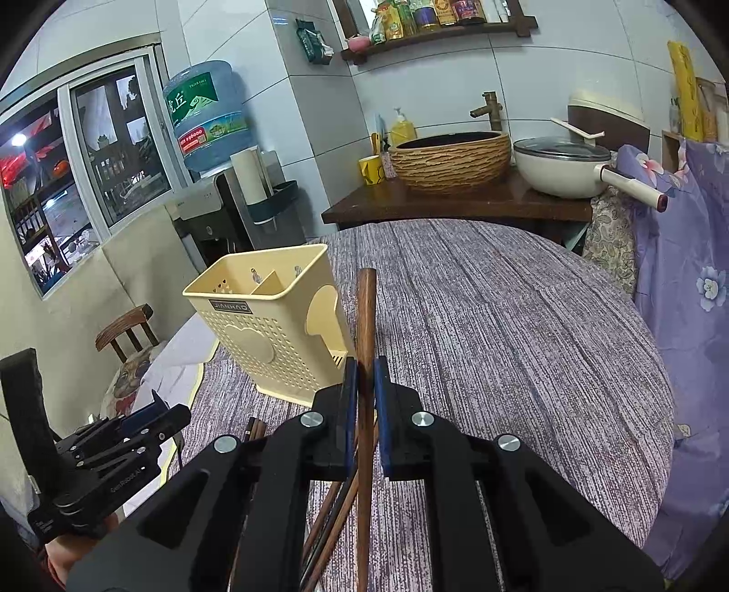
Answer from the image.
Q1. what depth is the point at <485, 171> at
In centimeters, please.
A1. Its depth is about 64 centimeters.

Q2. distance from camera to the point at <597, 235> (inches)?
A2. I'd estimate 19 inches.

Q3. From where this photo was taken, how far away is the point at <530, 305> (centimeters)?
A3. Its depth is about 31 centimeters.

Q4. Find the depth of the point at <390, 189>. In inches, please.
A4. 35 inches.

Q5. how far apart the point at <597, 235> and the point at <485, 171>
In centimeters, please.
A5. The distance is about 34 centimeters.

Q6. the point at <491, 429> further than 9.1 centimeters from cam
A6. yep

